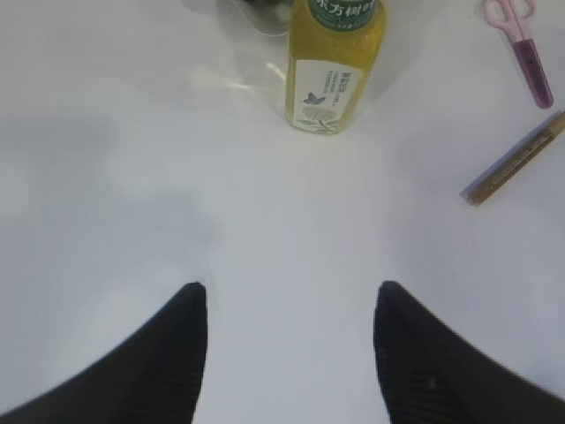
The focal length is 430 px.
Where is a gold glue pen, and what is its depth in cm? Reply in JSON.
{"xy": [485, 187], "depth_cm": 37.4}
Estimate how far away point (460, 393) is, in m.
0.070
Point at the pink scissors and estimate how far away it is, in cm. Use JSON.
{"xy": [515, 24], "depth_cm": 41.1}
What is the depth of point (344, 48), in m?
0.256
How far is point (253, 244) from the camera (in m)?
0.368
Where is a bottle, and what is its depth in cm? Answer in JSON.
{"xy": [336, 34], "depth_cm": 25.0}
